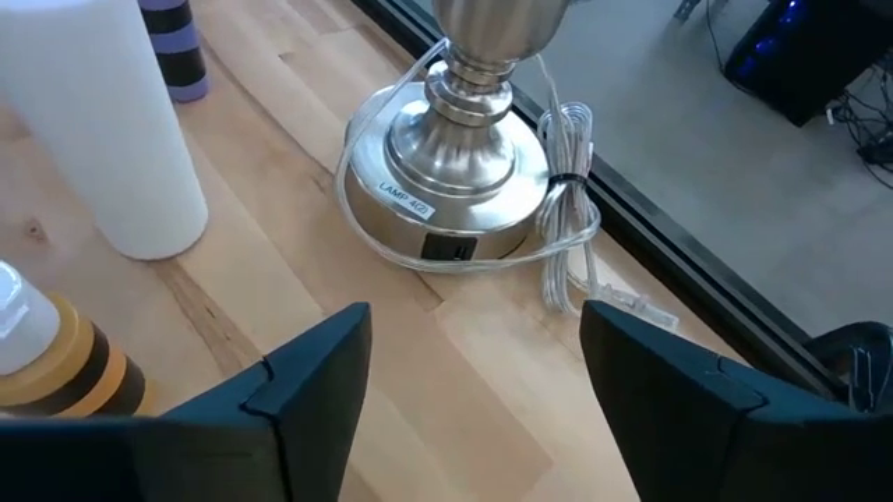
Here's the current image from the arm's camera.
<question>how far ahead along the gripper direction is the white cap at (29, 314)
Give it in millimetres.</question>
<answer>~9mm</answer>
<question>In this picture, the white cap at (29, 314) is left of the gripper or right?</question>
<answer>Left</answer>
